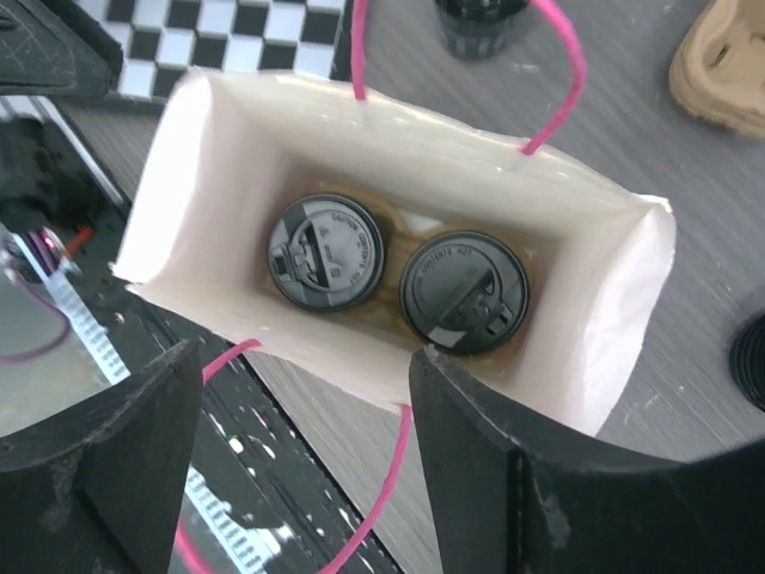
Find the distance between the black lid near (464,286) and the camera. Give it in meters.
0.361m
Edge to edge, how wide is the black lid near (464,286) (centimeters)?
8.7cm
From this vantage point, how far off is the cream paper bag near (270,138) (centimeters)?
32.1cm
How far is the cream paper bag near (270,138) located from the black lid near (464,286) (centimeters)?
16.5cm
